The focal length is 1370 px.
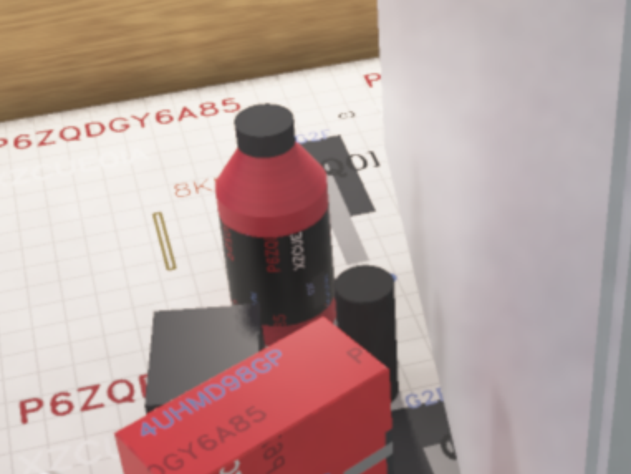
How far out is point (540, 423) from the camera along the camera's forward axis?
43.3cm

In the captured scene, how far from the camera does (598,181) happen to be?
324 mm

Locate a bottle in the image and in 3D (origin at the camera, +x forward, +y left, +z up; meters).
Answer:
(275,224), at (0.692, 0.020, 0.006)

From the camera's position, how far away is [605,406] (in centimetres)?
35.5

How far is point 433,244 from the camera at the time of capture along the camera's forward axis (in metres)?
0.675

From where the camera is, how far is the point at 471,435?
1.993ft

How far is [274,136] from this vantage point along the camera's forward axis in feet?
2.224

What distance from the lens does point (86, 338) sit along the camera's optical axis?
760mm

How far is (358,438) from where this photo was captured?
1.615 ft
